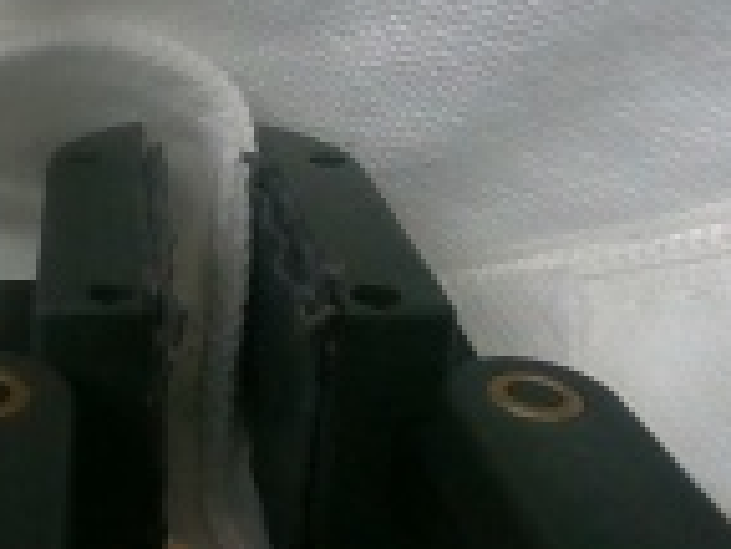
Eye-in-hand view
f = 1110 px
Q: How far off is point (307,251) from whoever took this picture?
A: 7.6 centimeters or so.
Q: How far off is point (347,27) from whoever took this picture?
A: 9.7 centimeters or so.
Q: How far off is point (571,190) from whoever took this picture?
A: 11.8 centimeters or so.
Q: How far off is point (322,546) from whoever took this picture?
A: 7.4 centimeters or so.
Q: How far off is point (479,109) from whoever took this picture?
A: 11.0 centimeters or so.
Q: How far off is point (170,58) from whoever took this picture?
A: 8.8 centimeters or so.
